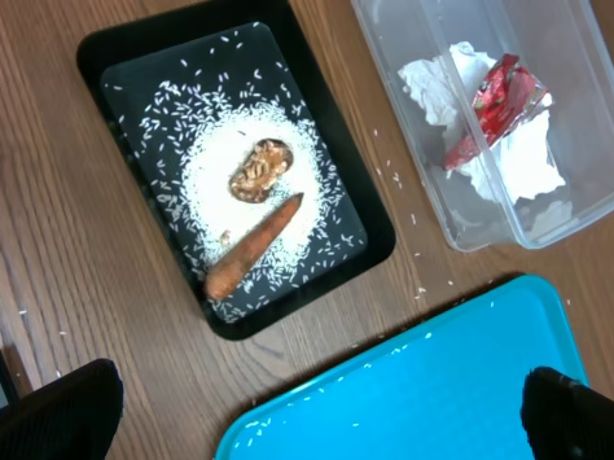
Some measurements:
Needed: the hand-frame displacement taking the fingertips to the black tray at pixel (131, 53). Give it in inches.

6.6 in left, 2.1 in up, 12.8 in forward

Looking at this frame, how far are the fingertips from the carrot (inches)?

10.7 in

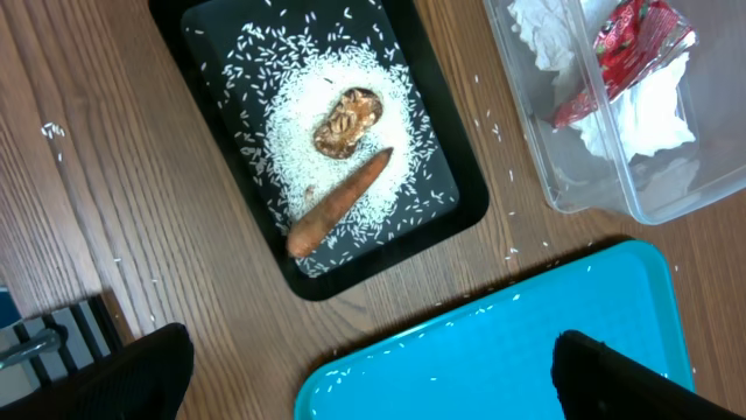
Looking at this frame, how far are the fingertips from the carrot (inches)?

8.8 in

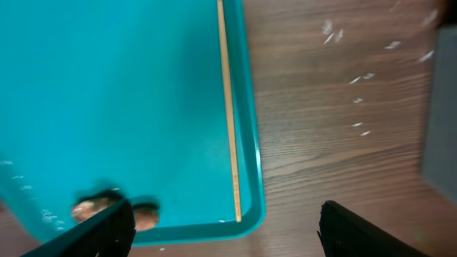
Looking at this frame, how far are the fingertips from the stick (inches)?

5.7 in

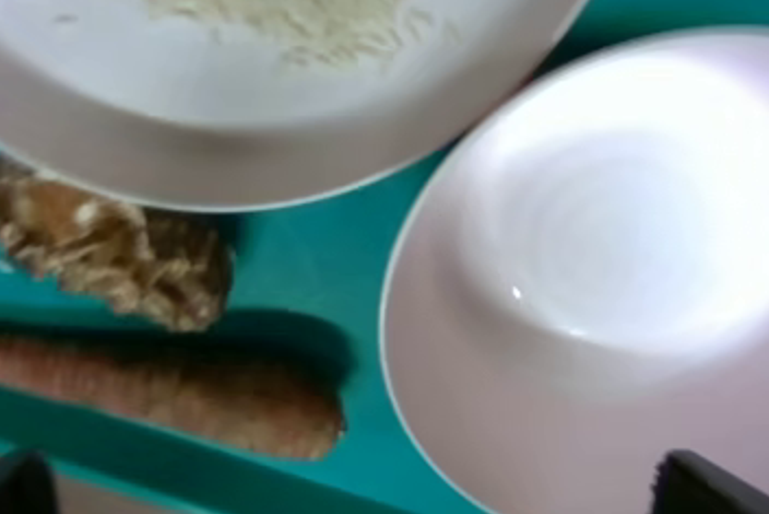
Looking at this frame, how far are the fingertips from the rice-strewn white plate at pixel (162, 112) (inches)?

4.4 in

